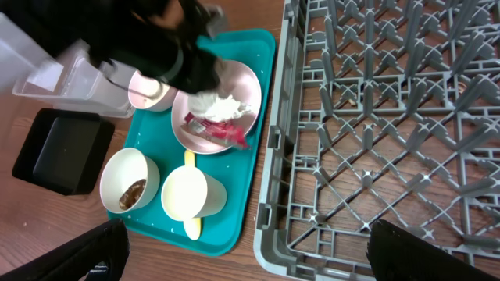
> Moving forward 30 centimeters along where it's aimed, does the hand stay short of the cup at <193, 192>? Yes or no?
No
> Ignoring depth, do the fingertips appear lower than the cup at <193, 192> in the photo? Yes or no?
Yes
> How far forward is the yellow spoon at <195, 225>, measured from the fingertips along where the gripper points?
25.0 centimeters
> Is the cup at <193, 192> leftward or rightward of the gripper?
Left
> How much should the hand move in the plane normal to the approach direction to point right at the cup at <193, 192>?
Left 7.9 centimeters, down 14.8 centimeters
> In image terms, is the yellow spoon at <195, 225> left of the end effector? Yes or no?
Yes
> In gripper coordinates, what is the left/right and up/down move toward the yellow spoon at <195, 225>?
Left 8.8 centimeters, down 23.2 centimeters
